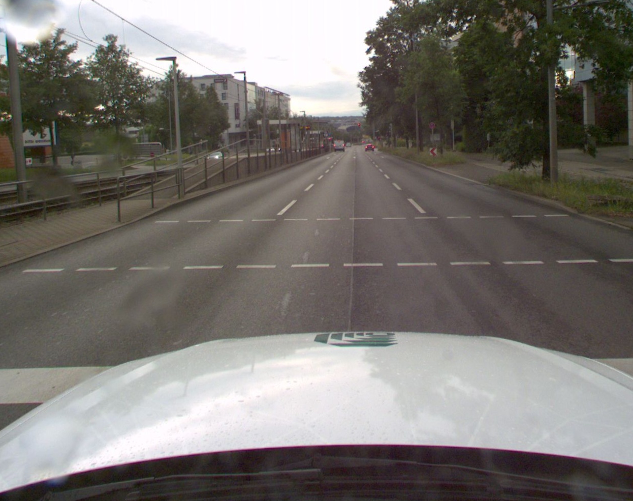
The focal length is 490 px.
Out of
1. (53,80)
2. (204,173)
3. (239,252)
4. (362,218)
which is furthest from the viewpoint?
(53,80)

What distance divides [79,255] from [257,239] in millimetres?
2665

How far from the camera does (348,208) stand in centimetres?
1197

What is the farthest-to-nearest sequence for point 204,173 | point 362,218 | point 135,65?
point 135,65
point 204,173
point 362,218

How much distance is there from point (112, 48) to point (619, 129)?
182ft

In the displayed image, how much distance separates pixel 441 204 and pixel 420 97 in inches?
1028

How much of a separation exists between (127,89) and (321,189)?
1570 inches

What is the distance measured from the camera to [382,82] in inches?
1636

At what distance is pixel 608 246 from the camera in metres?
7.07

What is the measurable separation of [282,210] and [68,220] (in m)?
4.71

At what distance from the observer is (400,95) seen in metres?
42.3

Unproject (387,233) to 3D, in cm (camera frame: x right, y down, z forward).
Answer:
(127, -31, 878)

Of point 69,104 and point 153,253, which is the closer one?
point 153,253

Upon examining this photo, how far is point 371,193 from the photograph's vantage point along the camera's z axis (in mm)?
15713

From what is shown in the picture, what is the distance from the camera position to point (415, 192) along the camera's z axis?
15.9 m

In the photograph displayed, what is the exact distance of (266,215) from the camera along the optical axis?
11.3m

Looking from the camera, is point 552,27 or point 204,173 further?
point 204,173

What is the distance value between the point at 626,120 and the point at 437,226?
52747 millimetres

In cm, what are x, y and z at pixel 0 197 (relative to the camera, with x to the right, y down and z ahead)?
(-1194, -208, 1954)

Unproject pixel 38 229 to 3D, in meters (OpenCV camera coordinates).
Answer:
(-5.45, -0.46, 10.24)

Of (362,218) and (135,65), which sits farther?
(135,65)

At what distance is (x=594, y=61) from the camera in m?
13.6

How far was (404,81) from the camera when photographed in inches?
1590
